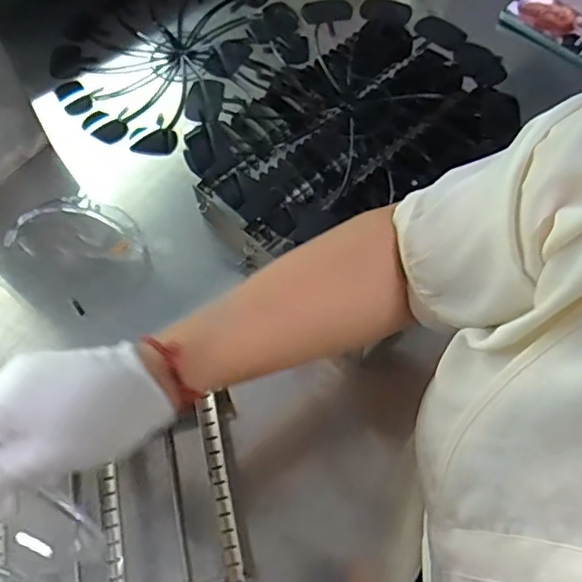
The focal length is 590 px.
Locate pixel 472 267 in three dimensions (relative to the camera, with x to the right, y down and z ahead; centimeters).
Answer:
(10.5, -1.4, 34.3)

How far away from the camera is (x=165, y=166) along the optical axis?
69.2cm

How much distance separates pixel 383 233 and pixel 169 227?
0.318 m

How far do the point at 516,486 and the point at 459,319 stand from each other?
0.350ft

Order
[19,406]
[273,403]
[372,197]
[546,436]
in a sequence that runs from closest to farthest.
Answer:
1. [546,436]
2. [19,406]
3. [372,197]
4. [273,403]

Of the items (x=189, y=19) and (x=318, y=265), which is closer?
(x=318, y=265)

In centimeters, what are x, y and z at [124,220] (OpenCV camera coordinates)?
(-18.5, -7.8, 66.7)

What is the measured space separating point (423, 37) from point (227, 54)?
0.824 ft

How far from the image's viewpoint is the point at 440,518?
34.4cm

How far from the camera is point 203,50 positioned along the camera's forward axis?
0.774 m

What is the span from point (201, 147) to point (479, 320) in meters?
0.413

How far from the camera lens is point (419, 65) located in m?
0.643

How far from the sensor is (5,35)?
749mm

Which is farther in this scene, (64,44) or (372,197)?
(64,44)

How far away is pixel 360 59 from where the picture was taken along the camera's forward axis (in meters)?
0.653

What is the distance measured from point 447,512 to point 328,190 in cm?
32.8

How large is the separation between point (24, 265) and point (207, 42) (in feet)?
1.215

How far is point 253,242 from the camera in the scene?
595mm

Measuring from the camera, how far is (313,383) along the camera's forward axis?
607 mm

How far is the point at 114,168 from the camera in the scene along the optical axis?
0.744m

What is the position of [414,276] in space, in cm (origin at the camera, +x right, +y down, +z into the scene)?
(8.3, -1.0, 39.4)

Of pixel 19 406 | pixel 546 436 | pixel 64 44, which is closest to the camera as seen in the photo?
pixel 546 436

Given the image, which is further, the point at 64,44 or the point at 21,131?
the point at 64,44
